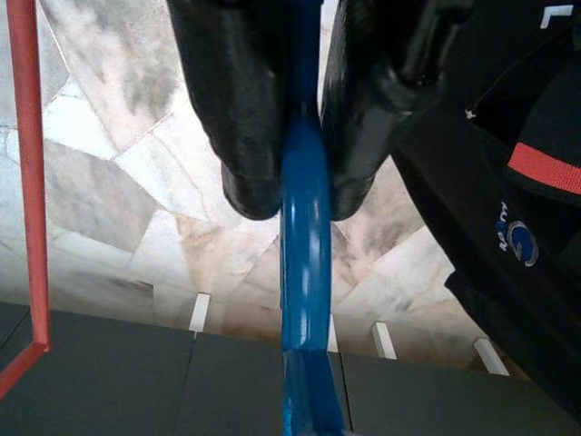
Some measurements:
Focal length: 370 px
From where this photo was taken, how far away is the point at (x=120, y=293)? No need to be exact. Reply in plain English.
Looking through the camera, the point at (x=120, y=293) is about 35 in away.
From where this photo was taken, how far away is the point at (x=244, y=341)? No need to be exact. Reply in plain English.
Looking through the camera, the point at (x=244, y=341) is about 35 in away.
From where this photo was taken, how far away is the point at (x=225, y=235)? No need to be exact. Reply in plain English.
Looking through the camera, the point at (x=225, y=235) is about 37 in away.
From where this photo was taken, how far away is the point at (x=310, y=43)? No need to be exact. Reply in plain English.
Looking through the camera, the point at (x=310, y=43) is about 3 in away.
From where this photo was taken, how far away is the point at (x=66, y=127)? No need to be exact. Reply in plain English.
Looking through the camera, the point at (x=66, y=127) is about 35 in away.
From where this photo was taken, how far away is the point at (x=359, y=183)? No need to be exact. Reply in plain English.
Looking through the camera, the point at (x=359, y=183) is about 3 in away.
